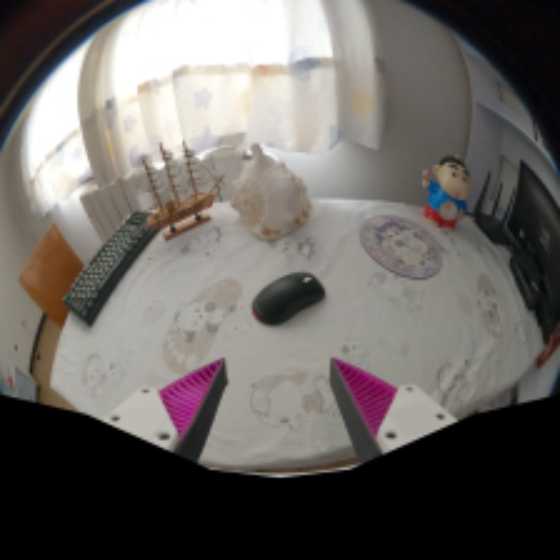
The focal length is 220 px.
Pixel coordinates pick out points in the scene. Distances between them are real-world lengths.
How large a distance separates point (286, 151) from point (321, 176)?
0.194 m

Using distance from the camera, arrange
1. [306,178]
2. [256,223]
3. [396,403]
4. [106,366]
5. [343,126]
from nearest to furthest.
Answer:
[396,403], [106,366], [256,223], [343,126], [306,178]

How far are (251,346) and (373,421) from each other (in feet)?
0.855

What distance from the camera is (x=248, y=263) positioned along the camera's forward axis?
16.87 inches

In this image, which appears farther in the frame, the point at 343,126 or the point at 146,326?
the point at 343,126

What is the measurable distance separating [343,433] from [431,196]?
0.626 m

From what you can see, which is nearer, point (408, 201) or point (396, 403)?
point (396, 403)

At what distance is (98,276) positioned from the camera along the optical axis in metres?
0.360

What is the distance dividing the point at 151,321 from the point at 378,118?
80.5 centimetres

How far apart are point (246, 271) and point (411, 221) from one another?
0.466m

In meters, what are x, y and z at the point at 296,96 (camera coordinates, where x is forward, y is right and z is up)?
(0.454, 0.046, 0.520)

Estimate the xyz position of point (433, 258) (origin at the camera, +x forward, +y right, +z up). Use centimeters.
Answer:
(42.4, 36.5, 4.8)

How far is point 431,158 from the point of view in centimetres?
61.6

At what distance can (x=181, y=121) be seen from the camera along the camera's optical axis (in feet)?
1.620

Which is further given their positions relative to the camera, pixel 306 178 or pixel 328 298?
pixel 306 178

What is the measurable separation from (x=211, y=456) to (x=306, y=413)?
0.146m

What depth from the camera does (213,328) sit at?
0.337 metres

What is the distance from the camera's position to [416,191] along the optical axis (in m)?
0.749

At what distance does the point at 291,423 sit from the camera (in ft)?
0.791

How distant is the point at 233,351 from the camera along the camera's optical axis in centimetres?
31.2

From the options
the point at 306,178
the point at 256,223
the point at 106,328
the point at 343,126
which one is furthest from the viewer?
the point at 306,178

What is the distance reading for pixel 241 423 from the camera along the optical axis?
9.47 inches

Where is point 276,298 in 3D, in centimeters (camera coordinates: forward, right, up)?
(34.4, -0.6, -3.1)
